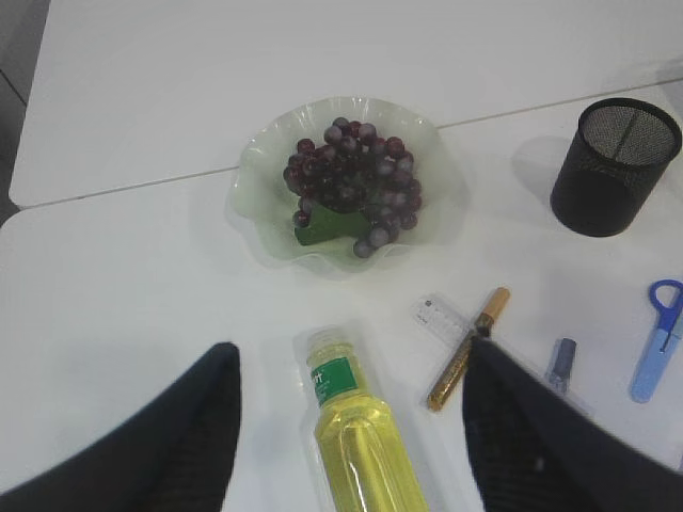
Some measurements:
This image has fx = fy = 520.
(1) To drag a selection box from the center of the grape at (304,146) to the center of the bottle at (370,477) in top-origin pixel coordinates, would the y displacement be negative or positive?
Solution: Positive
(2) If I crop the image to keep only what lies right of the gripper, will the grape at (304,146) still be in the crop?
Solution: No
